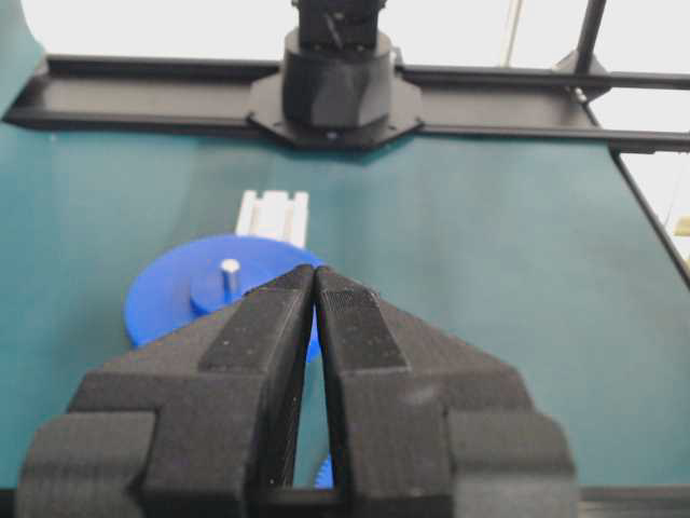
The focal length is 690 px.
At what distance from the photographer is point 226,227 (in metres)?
0.66

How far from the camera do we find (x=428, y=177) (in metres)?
0.75

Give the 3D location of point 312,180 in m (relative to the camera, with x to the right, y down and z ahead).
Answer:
(-0.021, -0.079, 0.738)

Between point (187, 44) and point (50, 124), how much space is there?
0.45 meters

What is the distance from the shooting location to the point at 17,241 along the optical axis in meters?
0.63

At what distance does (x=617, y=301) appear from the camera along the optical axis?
56.2cm

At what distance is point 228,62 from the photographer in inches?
37.75

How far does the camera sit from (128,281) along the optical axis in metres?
0.57

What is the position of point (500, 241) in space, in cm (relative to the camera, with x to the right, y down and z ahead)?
(15.7, -1.2, 63.7)

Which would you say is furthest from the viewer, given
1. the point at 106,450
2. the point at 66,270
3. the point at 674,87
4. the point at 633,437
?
the point at 674,87

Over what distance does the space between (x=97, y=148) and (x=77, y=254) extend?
0.23 metres

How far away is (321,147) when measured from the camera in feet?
2.54

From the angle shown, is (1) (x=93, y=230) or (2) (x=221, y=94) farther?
(2) (x=221, y=94)

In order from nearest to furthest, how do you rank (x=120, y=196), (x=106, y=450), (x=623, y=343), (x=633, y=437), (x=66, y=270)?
(x=106, y=450)
(x=633, y=437)
(x=623, y=343)
(x=66, y=270)
(x=120, y=196)

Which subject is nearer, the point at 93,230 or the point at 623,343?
the point at 623,343

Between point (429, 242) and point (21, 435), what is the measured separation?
37.1cm

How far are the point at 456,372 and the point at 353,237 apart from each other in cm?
54.6

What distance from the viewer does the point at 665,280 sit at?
0.59 metres

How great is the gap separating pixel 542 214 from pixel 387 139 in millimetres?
201

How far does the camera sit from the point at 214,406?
0.09 m

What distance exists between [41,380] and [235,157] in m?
0.38

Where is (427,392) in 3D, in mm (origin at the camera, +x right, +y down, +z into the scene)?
(13, 18, 91)

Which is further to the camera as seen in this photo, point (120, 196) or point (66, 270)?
point (120, 196)
